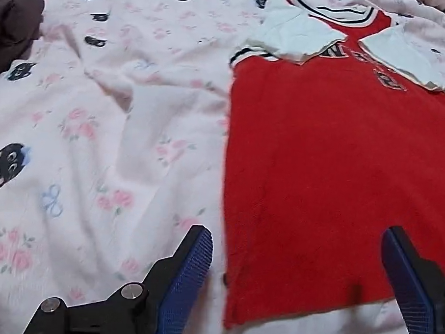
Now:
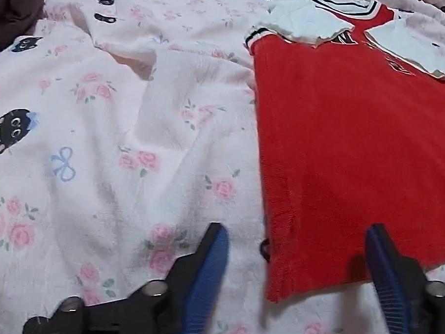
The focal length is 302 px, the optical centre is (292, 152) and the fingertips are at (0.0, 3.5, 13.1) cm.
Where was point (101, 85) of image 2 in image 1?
[84, 123]
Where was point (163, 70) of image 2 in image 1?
[139, 108]
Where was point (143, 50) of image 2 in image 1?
[126, 82]
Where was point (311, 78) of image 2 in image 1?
[291, 101]
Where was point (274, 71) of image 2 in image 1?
[252, 97]
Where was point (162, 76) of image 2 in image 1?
[138, 114]
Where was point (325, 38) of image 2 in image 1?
[312, 54]
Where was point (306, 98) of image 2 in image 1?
[282, 125]
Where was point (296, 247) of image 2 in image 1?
[254, 279]
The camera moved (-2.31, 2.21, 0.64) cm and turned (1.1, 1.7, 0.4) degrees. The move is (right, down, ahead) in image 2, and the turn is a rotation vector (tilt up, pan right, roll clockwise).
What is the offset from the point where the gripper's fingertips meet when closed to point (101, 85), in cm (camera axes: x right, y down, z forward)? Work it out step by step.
In image 1: (84, 123)
Lens distortion: too large to triangulate
Estimated depth ≈ 14.2 cm
Right of the camera ≈ -10.8 cm
Down from the camera ≈ -3.8 cm
From the fingertips = (right, down, depth) − fingertips = (-10.8, -3.8, 14.2) − (0.0, 3.5, 13.1) = (-10.8, -7.3, 1.1) cm
Is that point where the fingertips would close? no
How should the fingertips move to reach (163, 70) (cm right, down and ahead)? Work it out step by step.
In image 1: (139, 108)
Lens distortion: noticeable, but triangulation still works here
Corrected for the turn = (139, 108) rotated by (-1.1, -1.7, -0.4) degrees = (128, 114)
Shift in y = 114 − 70 = 44 px
Pixels from centre = 114 − 152 = -38 px
Depth = (focal length × move down − pixels from centre × move ahead) / shift = (302 × 2.21 − (-38) × 0.64) / 44 = (667.42 − (-24.32)) / 44 = 691.74 / 44 = 15.7 cm
Right of the camera ≈ -7.4 cm
Down from the camera ≈ -4.7 cm
From the fingertips = (right, down, depth) − fingertips = (-7.4, -4.7, 15.7) − (0.0, 3.5, 13.1) = (-7.4, -8.2, 2.6) cm
Is that point where the fingertips would close? no
